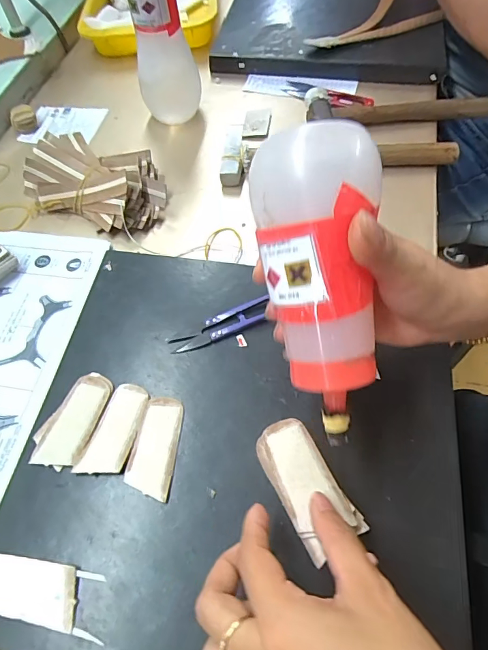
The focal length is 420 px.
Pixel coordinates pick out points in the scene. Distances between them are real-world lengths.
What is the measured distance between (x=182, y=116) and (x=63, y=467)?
1.415 feet

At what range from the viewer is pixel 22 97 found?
1.824 ft

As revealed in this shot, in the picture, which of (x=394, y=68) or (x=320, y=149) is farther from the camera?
(x=394, y=68)

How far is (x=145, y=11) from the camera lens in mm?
412

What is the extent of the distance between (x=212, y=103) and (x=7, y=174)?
26.6 centimetres

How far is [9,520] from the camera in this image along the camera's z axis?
10.96 inches

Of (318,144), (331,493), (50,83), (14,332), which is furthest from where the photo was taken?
(50,83)

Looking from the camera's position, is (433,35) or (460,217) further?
(460,217)

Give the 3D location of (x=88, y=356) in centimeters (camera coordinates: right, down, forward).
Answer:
(-12.6, 2.6, 34.0)

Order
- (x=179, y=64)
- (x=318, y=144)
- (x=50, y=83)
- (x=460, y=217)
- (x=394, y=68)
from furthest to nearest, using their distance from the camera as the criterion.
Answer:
(x=460, y=217) > (x=50, y=83) > (x=394, y=68) > (x=179, y=64) > (x=318, y=144)

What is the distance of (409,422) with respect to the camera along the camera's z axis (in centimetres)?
29.8

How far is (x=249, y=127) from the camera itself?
502 mm

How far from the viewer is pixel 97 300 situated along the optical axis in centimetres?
36.9

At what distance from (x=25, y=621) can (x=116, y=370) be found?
6.48 inches

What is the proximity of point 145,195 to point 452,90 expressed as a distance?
1.528 feet

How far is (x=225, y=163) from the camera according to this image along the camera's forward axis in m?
0.45

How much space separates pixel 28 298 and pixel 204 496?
25.3 centimetres

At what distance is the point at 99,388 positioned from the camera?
1.043ft

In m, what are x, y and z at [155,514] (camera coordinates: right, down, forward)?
(-0.059, 0.126, 0.277)

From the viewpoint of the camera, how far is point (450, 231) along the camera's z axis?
0.70m

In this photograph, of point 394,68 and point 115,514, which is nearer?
point 115,514

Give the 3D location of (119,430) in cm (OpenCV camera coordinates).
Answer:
(-9.0, 7.7, 30.3)

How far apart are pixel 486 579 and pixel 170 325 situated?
1.007 feet
